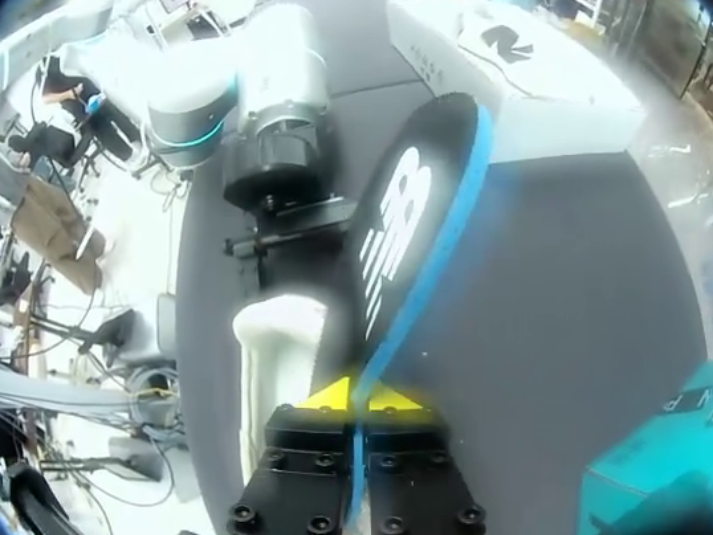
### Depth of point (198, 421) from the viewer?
around 23 cm

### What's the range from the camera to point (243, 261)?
around 24 cm

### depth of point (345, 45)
around 44 cm

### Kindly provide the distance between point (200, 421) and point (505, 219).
around 38 cm

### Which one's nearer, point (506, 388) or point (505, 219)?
point (506, 388)

